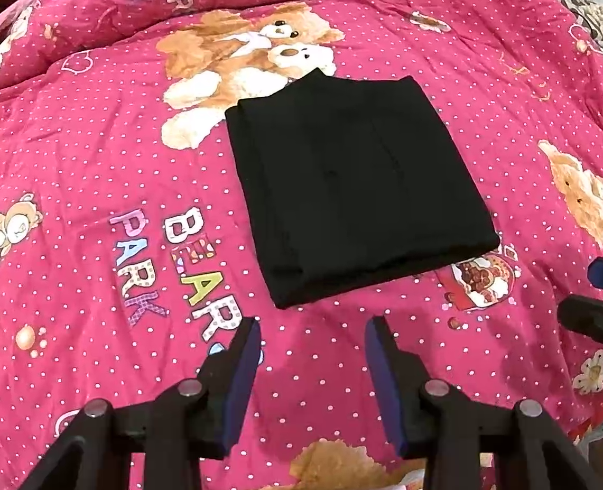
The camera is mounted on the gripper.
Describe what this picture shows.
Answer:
A folded black cloth lies on a pink bedspread with white dots and teddy bears, with the open jaws of a dark gripper at the bottom of the view and part of another dark object at the right edge.
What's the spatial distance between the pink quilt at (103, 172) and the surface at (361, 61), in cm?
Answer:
Roughly 32.0 cm.
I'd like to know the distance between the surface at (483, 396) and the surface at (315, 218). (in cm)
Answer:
Roughly 20.2 cm.
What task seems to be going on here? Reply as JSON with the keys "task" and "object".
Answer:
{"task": "folding or handling a piece of fabric", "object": "black cloth"}
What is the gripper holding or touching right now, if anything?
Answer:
Nothing; its jaws are open.
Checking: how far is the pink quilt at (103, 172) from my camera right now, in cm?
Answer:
Roughly 28.4 cm.
